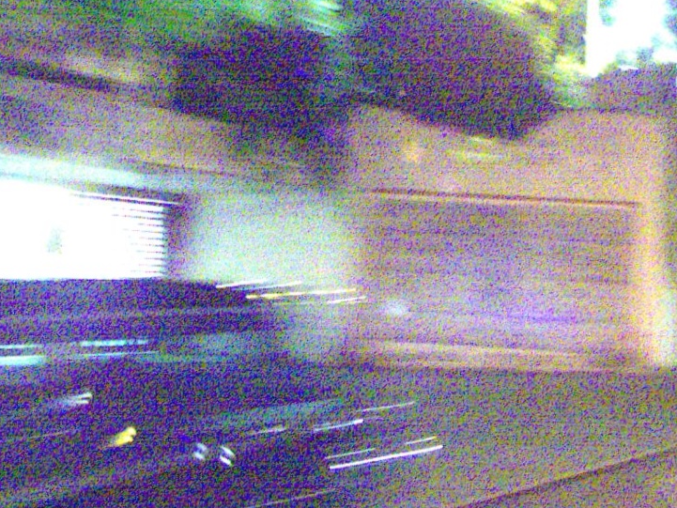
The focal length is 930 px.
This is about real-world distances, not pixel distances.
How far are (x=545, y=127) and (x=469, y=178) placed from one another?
1162 millimetres

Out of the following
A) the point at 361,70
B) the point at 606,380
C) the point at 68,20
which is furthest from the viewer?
the point at 361,70

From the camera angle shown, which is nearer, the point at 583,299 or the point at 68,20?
the point at 68,20

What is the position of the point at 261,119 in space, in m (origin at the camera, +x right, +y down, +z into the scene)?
(-0.96, -1.59, 11.36)

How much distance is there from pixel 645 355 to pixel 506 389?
2.77 m

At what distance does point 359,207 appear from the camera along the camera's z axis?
1232 centimetres

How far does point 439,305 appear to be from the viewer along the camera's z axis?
12.5 meters

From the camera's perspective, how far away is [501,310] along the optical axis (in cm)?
1252

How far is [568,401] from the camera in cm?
989

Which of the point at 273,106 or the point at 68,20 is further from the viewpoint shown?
the point at 273,106

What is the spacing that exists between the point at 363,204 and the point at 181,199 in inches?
148

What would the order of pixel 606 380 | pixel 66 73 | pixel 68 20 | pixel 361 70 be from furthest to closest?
pixel 361 70 > pixel 606 380 > pixel 66 73 > pixel 68 20

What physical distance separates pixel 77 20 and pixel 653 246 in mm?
9636

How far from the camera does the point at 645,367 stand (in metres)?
12.4

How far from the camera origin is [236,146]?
1101 cm

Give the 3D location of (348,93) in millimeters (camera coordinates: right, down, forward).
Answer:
(116, -2032, 12346)

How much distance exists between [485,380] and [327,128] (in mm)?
3753

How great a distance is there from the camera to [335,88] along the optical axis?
12.8 metres

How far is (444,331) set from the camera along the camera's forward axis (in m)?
12.5

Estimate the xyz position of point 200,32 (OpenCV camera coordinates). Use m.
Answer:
(-0.83, -1.28, 5.54)

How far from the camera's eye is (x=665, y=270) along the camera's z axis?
1248 cm

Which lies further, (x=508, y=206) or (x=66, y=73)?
(x=508, y=206)

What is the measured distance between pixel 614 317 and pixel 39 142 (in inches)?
298
